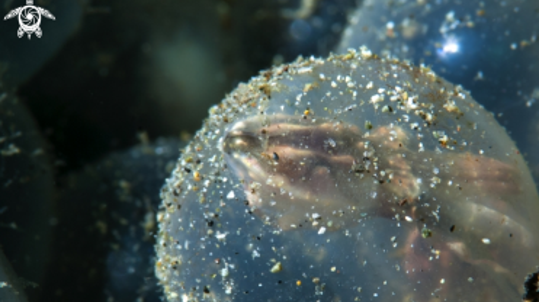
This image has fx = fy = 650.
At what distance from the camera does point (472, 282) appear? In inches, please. 0.9
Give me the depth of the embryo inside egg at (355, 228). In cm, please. 2.2
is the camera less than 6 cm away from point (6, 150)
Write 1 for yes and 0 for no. 1
